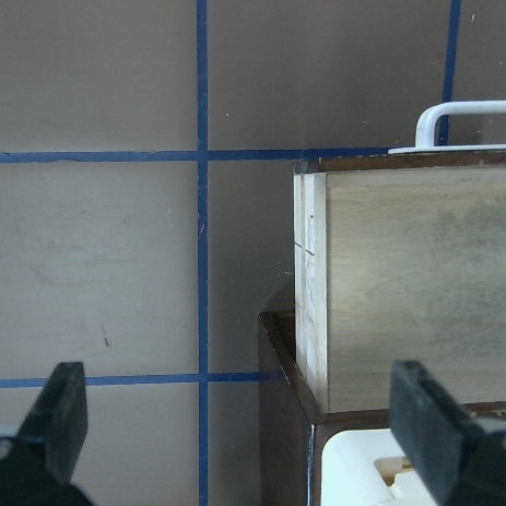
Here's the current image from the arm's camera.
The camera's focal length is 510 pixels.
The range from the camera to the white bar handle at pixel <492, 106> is 0.35 m.
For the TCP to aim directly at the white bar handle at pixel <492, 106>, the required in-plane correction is 0.19 m to the right and 0.09 m up.
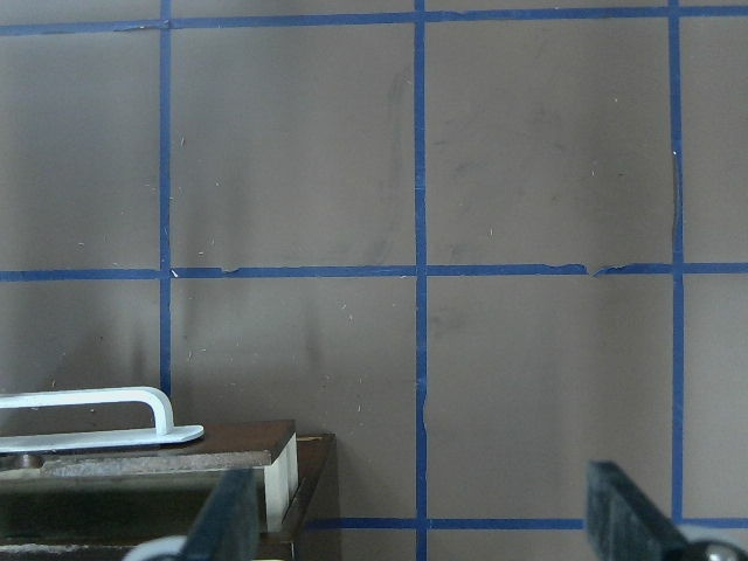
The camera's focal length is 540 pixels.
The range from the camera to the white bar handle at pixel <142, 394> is 0.39 m.
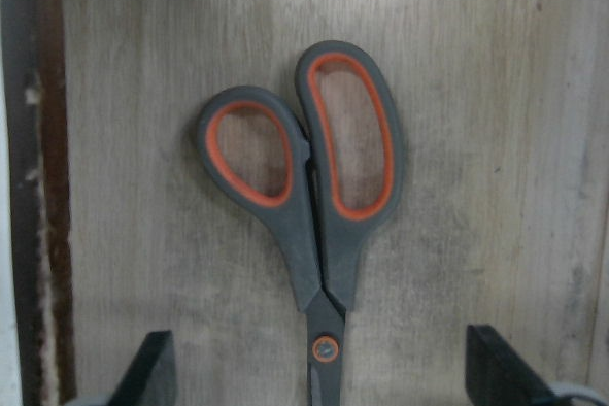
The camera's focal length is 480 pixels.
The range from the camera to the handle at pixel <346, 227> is 0.19 m.
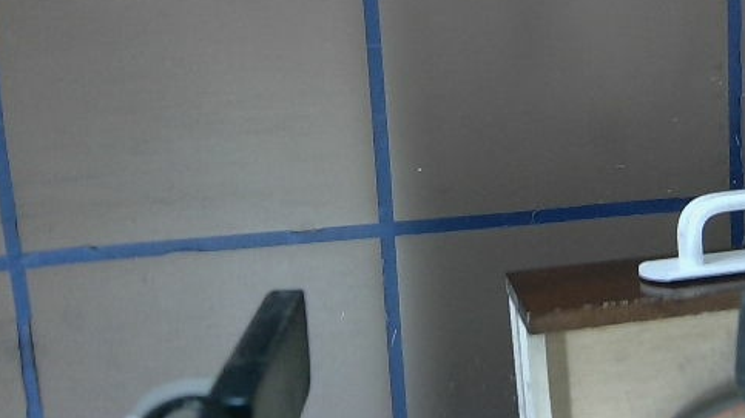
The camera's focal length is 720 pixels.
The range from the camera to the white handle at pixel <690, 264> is 0.33 m.
